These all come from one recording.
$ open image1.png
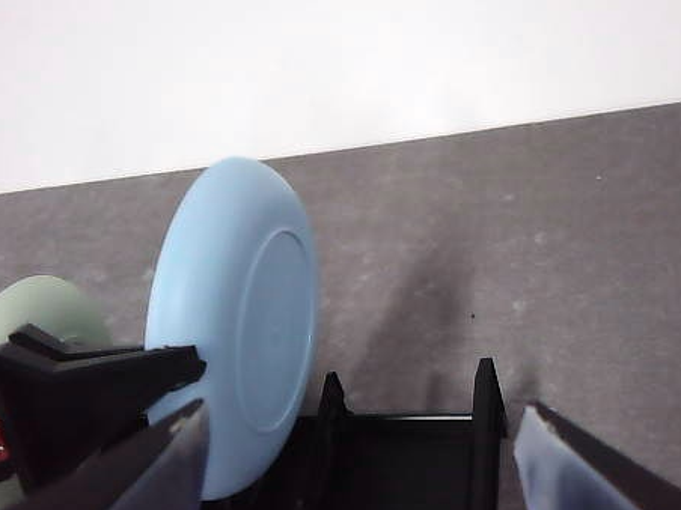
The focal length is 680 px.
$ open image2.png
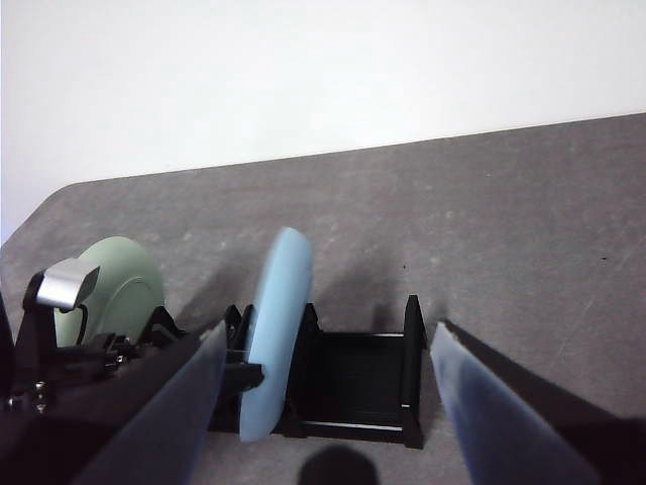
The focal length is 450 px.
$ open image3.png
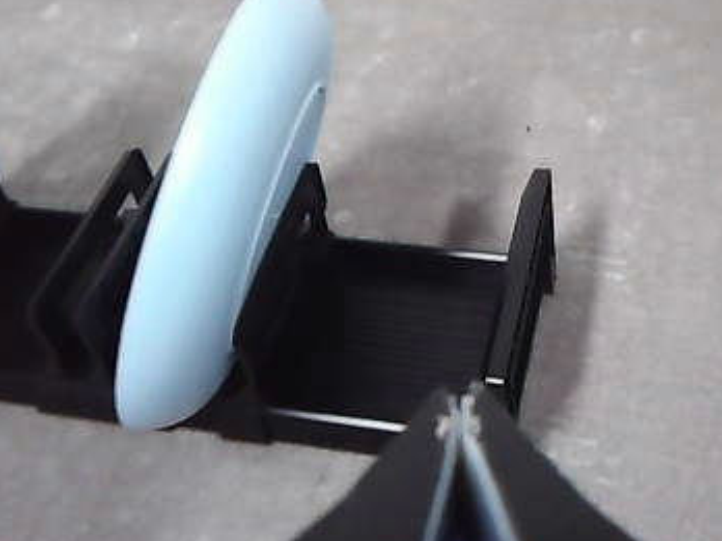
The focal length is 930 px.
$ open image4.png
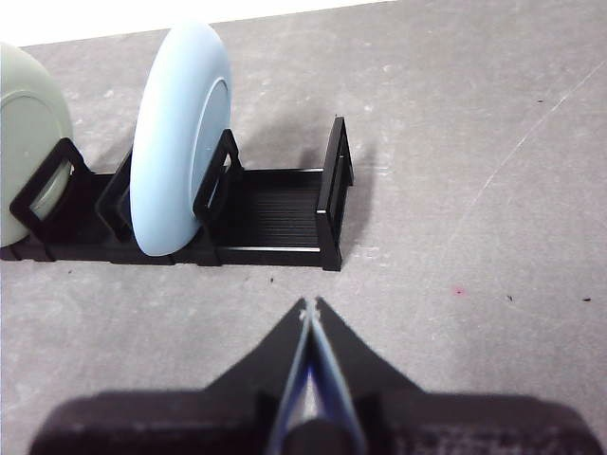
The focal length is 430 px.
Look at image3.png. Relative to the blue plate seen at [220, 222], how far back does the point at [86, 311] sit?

Something like 9.4 cm.

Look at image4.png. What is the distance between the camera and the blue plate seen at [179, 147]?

29.2 cm, roughly.

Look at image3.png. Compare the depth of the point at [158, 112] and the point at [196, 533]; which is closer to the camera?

The point at [196, 533] is closer to the camera.

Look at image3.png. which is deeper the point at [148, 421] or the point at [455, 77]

I'd go with the point at [455, 77].

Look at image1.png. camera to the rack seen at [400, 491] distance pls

It's about 47.1 cm away.

